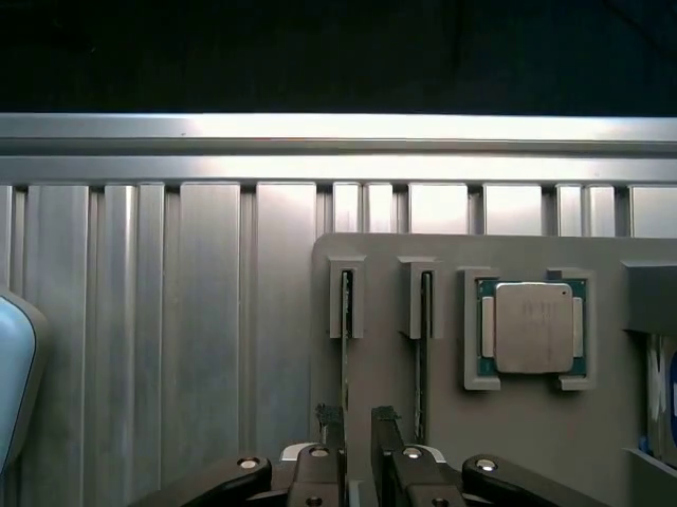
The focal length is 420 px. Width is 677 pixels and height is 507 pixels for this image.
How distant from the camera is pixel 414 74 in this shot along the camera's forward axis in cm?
107.4

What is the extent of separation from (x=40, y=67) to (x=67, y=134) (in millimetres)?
1102

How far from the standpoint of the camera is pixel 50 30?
0.990 m

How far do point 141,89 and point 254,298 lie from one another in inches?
41.10

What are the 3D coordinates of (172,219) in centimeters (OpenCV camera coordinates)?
(-8.7, -2.1, 21.9)

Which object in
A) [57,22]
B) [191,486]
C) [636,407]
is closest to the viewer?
[191,486]

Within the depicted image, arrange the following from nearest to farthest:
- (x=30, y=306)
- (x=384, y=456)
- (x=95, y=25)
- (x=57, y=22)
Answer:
(x=384, y=456), (x=30, y=306), (x=57, y=22), (x=95, y=25)

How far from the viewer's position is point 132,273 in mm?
216

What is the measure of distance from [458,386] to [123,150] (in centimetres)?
21.1

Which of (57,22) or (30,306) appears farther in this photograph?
(57,22)

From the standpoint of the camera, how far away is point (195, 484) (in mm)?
92

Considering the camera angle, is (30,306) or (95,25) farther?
(95,25)

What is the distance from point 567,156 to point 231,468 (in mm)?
221

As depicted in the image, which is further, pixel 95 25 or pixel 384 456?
pixel 95 25

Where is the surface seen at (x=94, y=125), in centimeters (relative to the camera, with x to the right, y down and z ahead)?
(-12.8, -7.0, 21.7)

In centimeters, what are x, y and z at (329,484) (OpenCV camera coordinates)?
(-0.2, 5.1, 9.3)

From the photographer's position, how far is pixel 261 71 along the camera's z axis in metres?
1.058

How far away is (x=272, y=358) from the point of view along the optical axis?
214mm

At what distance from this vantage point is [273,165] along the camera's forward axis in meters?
0.219

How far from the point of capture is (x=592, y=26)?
43.59 inches

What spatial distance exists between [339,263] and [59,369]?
15.5cm

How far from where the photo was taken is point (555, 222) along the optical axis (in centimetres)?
22.1

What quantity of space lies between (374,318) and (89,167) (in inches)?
6.62
